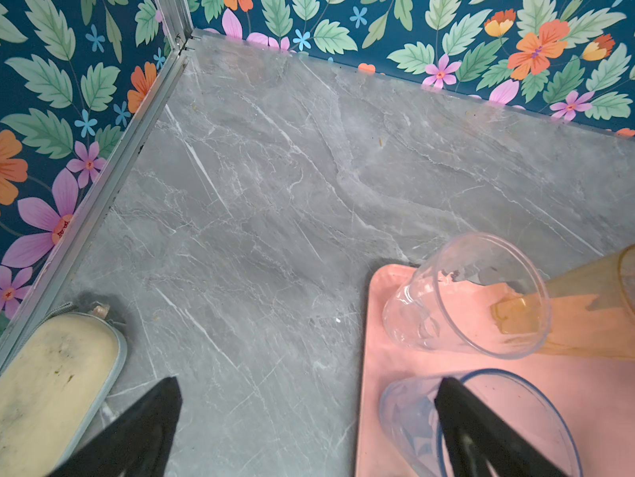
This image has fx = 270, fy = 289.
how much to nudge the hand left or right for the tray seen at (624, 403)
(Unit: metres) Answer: For the tray seen at (624, 403): 0.352m to the right.
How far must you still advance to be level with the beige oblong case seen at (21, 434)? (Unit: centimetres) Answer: 5.6cm or so.
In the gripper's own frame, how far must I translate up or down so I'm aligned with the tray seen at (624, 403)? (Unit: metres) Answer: The gripper's vertical error to the tray seen at (624, 403), expressed in its own frame, is 0.202m down.
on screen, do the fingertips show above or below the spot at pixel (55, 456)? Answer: The fingertips appear above the spot at pixel (55, 456) in the image.
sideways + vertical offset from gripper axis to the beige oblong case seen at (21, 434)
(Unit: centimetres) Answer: The alignment correction needed for the beige oblong case seen at (21, 434) in the gripper frame is 22.3cm to the left and 12.7cm down.
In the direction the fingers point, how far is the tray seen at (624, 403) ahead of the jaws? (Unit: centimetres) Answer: 12.9cm more.
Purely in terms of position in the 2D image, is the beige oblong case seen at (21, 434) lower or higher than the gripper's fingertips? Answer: The beige oblong case seen at (21, 434) is lower in the 2D image.
